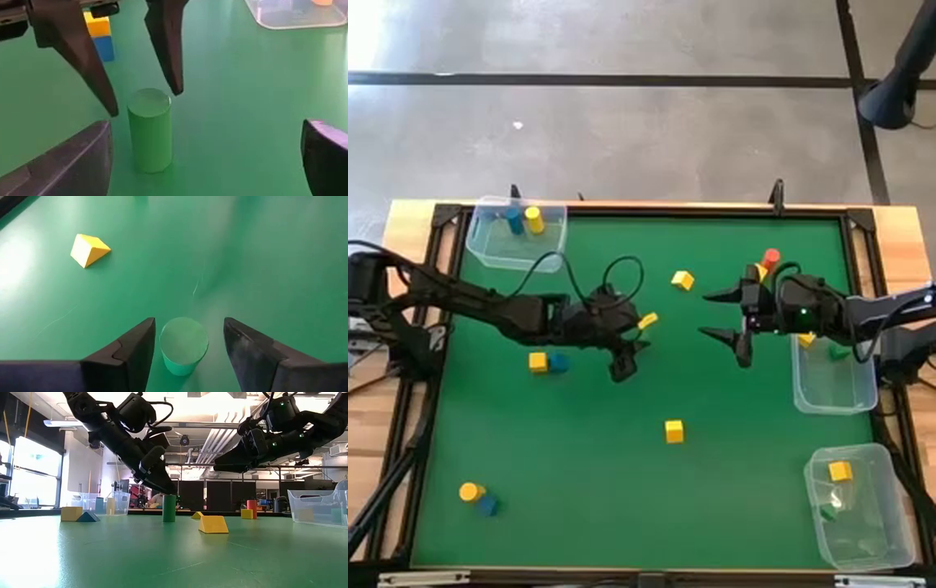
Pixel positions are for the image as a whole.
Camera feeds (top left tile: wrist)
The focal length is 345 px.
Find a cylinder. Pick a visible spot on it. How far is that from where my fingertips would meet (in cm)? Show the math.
Where the fingertips would meet: at (211, 132), depth: about 10.9 cm
Cylinder: at (149, 129), depth: about 23.4 cm
Forward = object depth - fingertip depth = 23.4 - 10.9 = 12.5 cm
Right of the fingertips: about -3.0 cm
Down from the fingertips: about 1.9 cm
Total distance = sqrt(forward^2 + right^2 + down^2) = sqrt(12.5^2 + (-3.0)^2 + 1.9^2) = 13.0 cm
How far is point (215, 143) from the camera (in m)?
0.288
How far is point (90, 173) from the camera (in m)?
0.084
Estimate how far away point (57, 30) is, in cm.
20.2
